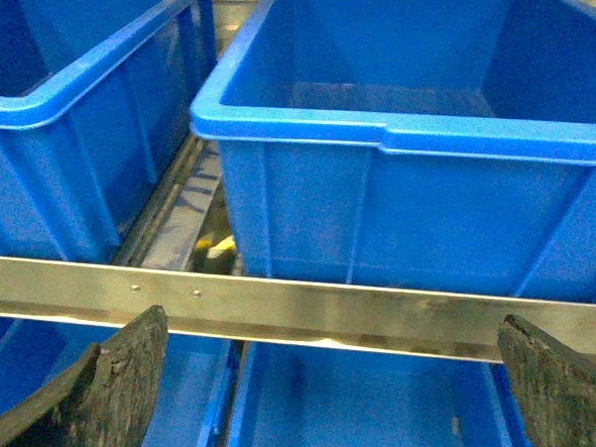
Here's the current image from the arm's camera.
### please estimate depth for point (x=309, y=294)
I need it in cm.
About 29.7 cm.

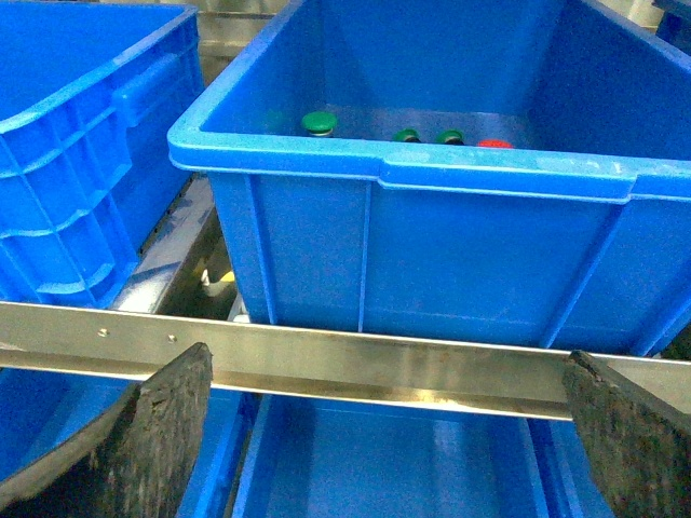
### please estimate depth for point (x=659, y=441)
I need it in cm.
About 7.5 cm.

